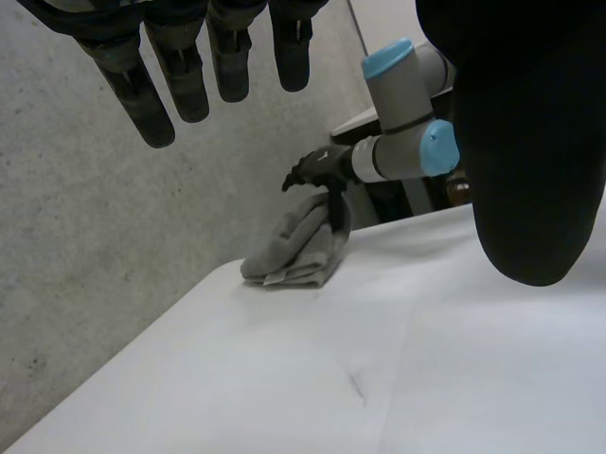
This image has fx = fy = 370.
**Measure how much further back the point at 53,157 is relative to the point at 92,434.**
20 centimetres.

**Measure how much further back the point at 121,112 is relative to the point at 378,357.**
42 centimetres.

**Measure how much further back the point at 231,244 is relative to the point at 50,217.**
37 centimetres.

**From the camera's point of view, is the point at 272,403 more than 90 centimetres away? Answer yes or no.**
No.

**How far is the point at 53,157 from the point at 231,244?**
46 centimetres.

